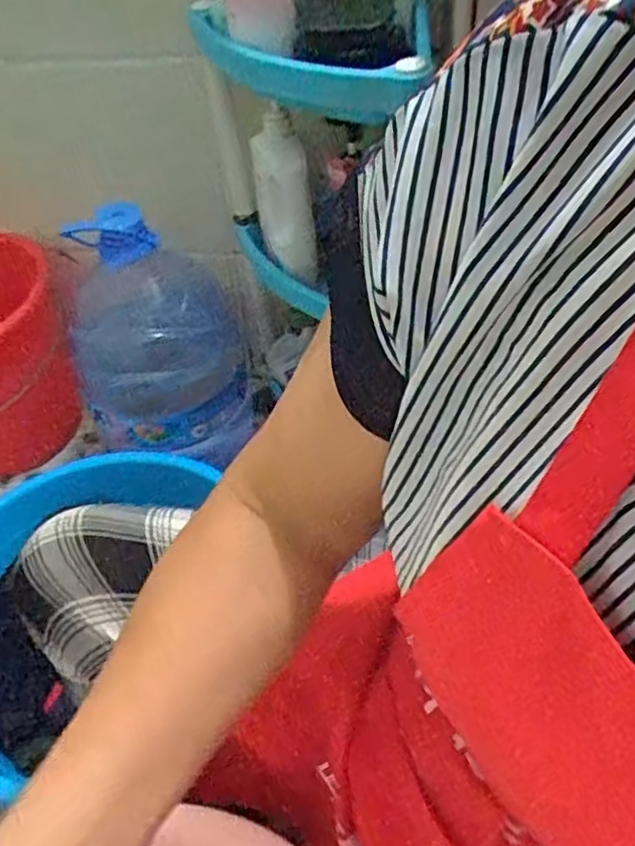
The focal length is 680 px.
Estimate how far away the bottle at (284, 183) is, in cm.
91.0
